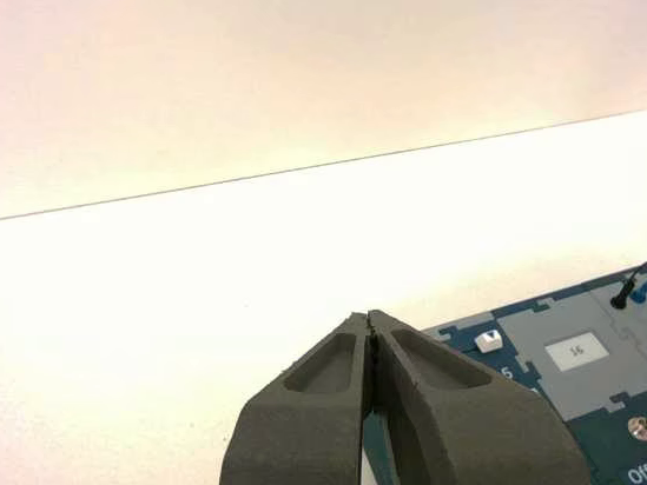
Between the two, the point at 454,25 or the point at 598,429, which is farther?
the point at 454,25

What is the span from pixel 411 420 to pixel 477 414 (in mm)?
19

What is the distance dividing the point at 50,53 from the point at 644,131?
83.5cm

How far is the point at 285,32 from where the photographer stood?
1.884ft

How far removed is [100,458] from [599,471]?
1.292 ft

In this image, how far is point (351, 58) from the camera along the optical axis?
0.62 meters

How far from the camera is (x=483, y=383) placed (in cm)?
8.9

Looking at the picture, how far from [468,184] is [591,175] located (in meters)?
0.18

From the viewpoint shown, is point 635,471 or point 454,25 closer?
point 635,471

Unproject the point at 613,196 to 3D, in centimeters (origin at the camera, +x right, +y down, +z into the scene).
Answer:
(39.6, -6.3, 68.4)

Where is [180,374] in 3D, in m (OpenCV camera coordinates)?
(-0.136, 0.127, 0.491)

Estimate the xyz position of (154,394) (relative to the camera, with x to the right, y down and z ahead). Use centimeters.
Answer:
(-15.6, 14.2, 47.7)

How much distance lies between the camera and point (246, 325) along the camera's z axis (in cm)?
53.2

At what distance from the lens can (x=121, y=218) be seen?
2.101 feet

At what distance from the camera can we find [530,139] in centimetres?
77.5

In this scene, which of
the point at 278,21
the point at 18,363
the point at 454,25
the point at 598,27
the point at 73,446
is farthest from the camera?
the point at 598,27

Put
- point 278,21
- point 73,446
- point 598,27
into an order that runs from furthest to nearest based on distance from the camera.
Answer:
1. point 598,27
2. point 278,21
3. point 73,446

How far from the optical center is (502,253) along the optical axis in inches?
23.91

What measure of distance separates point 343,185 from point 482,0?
0.28 m

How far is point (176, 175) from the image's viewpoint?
26.32 inches

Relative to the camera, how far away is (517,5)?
2.082 feet

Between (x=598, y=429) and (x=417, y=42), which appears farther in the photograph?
(x=417, y=42)

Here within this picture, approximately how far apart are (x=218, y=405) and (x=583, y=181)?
1.864 ft
